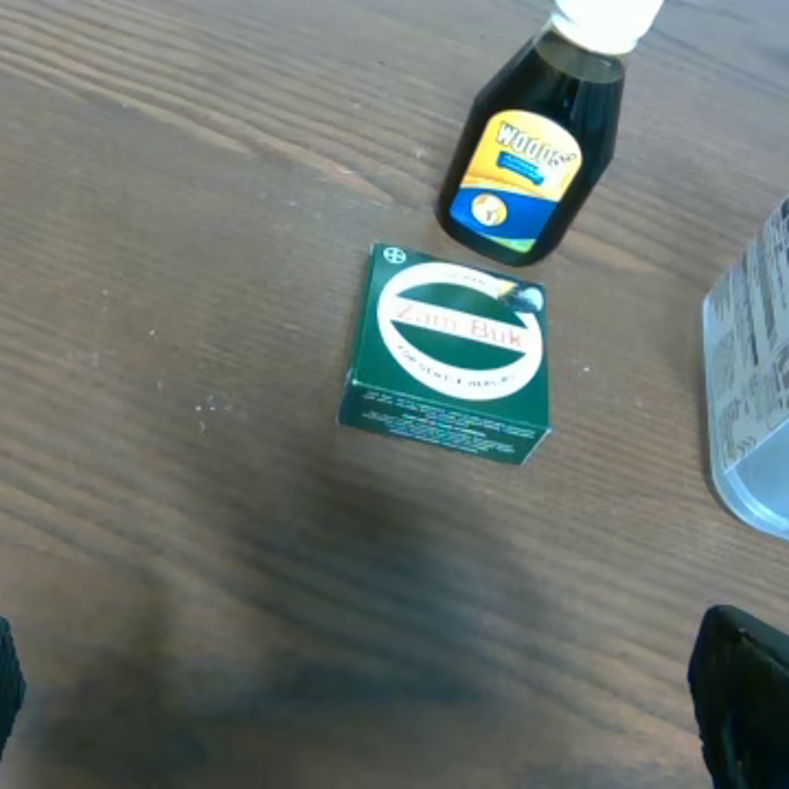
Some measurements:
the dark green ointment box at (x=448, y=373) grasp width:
62 mm.
